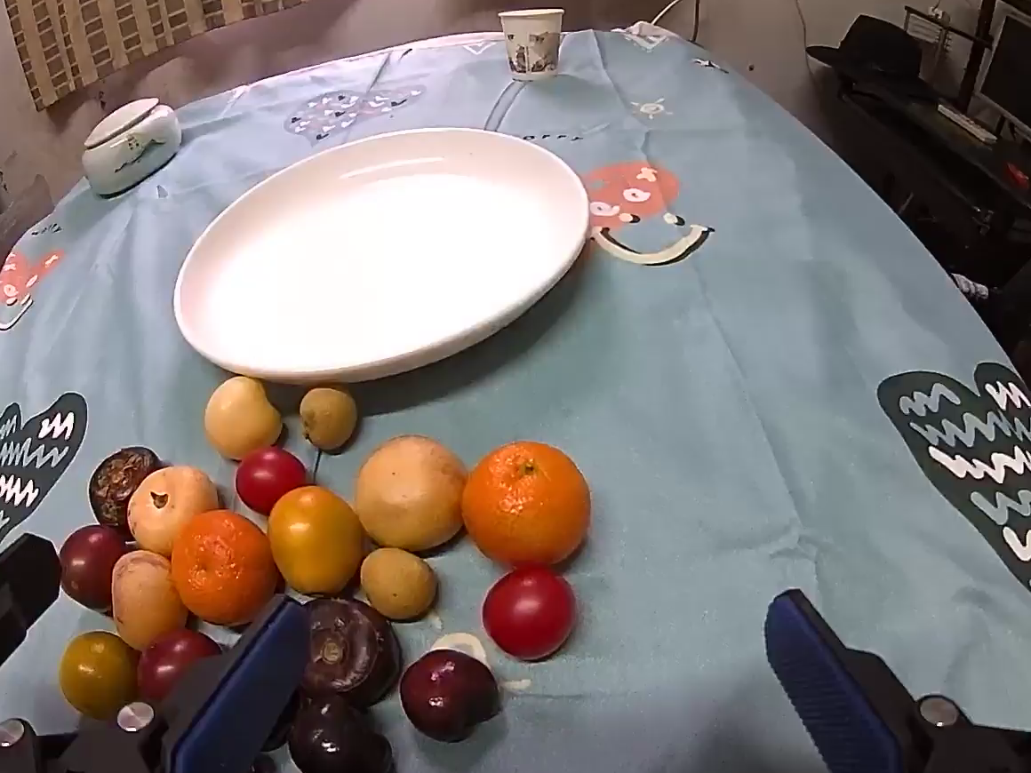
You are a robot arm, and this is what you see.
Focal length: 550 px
With pixel rows counted downward from the top edge, which has the smaller row number, the red tomato @ (530,609) or the paper cup?
The paper cup.

Suppose the frame gets spun around a half turn. Would the white jar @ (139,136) then be to the right or left of the red tomato @ (530,609)?
Right.

Does a push to the left in the image carry the red tomato @ (530,609) away from or toward the white jar?
Toward.

With pixel rows counted downward from the top edge, which has the larger row number, the red tomato @ (530,609) or the white jar?
The red tomato.

If a ripple spread out evenly in all directions from the camera, which object would it pass second, the white jar or the red tomato @ (530,609)?
The white jar.

With two side-by-side cameras at this spot, which would have the smaller pixel offset between views: the white jar or the red tomato @ (530,609)?
The white jar.

